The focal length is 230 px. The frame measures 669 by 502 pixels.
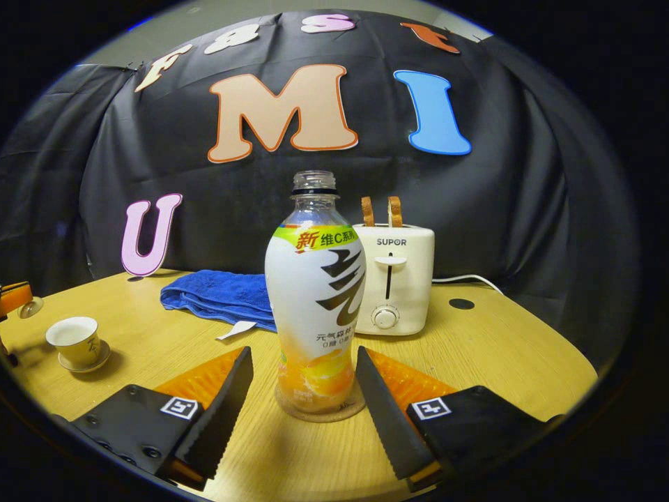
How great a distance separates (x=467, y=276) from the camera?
51.8cm

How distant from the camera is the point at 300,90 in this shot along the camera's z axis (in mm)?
453

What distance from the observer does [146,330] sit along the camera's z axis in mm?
257

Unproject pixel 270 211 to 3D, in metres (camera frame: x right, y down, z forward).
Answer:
(-0.172, -0.122, 0.580)

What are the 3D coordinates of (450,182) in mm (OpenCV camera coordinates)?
(339, -223, 559)

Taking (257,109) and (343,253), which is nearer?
(343,253)

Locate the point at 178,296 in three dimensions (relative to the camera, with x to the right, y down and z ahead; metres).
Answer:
(-0.318, 0.106, 0.371)

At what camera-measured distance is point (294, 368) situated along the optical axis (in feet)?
0.447

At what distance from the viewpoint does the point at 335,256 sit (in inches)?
4.67

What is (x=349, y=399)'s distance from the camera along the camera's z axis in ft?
0.552

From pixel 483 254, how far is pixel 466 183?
0.239 metres

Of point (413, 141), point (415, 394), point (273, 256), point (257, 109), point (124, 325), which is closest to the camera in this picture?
point (415, 394)

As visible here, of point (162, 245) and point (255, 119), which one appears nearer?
point (255, 119)

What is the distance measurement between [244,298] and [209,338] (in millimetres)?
123

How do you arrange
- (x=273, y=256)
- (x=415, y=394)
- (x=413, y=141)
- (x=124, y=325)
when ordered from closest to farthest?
1. (x=415, y=394)
2. (x=273, y=256)
3. (x=124, y=325)
4. (x=413, y=141)

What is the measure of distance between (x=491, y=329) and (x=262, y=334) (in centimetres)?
38.1

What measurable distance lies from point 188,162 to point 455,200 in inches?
31.73

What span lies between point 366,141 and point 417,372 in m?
0.579

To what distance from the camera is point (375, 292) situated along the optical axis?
287 mm

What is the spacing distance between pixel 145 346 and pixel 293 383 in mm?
257

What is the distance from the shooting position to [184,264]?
64.5cm

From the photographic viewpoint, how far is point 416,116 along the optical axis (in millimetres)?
508

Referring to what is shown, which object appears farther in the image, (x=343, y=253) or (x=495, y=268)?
(x=495, y=268)
